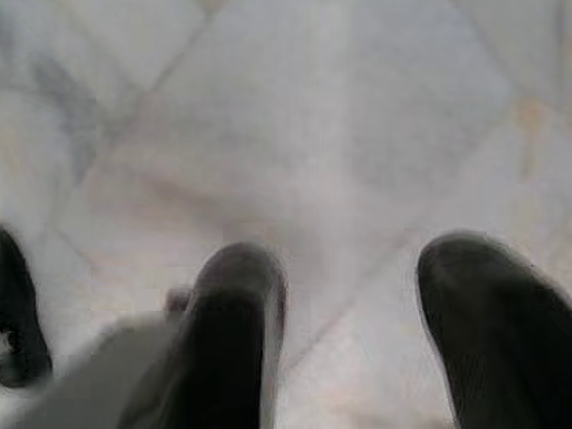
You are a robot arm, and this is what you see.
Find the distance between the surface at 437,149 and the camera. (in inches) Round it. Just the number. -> 24
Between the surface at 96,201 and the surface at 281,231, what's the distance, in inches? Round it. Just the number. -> 8
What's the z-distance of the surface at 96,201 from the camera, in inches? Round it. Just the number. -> 24
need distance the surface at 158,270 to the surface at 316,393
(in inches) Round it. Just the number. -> 9
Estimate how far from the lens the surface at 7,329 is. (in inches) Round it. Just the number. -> 20
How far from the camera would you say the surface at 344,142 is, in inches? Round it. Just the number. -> 24
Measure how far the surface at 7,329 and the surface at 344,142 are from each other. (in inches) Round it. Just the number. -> 15
